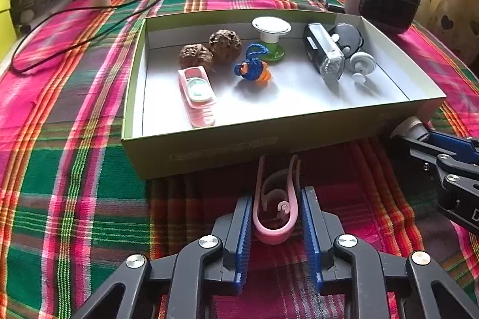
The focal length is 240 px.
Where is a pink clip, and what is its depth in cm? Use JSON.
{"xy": [266, 191], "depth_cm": 11.9}
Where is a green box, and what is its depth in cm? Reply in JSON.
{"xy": [275, 126], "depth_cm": 12.5}
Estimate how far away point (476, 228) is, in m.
0.072
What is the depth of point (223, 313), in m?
0.088
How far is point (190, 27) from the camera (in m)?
0.202
